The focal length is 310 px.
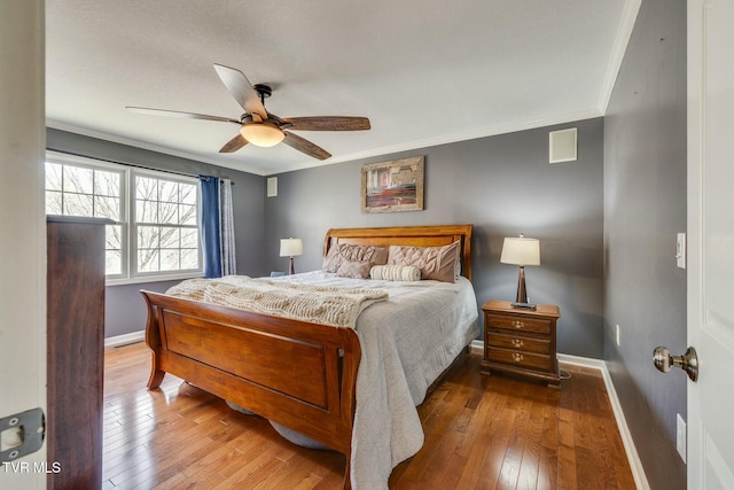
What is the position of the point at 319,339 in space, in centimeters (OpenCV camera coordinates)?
(-23, 46, 152)

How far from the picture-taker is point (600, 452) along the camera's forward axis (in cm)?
174

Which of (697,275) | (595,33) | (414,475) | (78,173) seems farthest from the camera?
(78,173)

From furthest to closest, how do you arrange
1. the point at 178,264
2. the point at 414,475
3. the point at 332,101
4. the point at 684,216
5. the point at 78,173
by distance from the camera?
the point at 178,264 > the point at 78,173 > the point at 332,101 > the point at 414,475 > the point at 684,216

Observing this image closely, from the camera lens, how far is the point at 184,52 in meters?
2.06

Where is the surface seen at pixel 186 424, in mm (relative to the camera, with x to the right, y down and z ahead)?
(-1187, 1175, 2029)

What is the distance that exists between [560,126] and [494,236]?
1230mm

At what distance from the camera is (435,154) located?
376 centimetres

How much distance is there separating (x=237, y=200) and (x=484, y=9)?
4.33 meters

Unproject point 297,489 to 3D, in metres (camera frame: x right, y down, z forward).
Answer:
(-0.34, 1.18, 1.50)

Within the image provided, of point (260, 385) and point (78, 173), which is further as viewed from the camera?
point (78, 173)

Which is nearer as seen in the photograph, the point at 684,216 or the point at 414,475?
the point at 684,216

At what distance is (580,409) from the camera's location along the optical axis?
220 cm

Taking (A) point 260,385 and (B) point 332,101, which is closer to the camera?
(A) point 260,385

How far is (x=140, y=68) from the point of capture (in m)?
2.24

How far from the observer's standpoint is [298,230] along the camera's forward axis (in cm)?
502

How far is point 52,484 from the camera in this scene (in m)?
0.72

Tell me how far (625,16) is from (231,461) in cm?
327

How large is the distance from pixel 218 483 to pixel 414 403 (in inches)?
43.0

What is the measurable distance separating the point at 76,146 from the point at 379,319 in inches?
158

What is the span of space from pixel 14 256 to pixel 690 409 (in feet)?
4.26

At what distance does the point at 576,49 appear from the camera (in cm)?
204

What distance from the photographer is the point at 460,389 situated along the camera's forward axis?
2.52 metres
